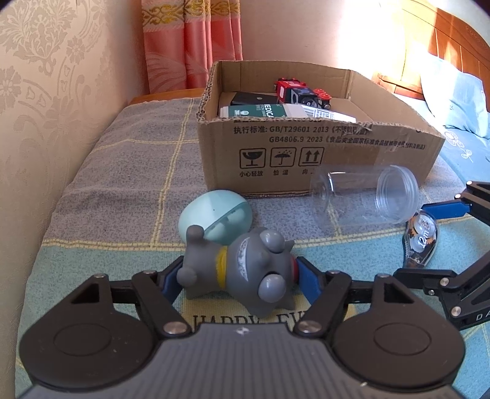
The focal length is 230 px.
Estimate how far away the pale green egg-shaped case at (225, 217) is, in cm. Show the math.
True size ≈ 5.6 cm
Endpoints: (180, 214), (252, 219)
Size in the image = √((252 - 180)² + (219 - 214)²) = 72 px
Distance = focal length · true size / size in the image = 230 · 5.6 / 72 = 17.9 cm
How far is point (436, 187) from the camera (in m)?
0.224
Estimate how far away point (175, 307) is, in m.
0.141
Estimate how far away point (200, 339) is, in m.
0.054
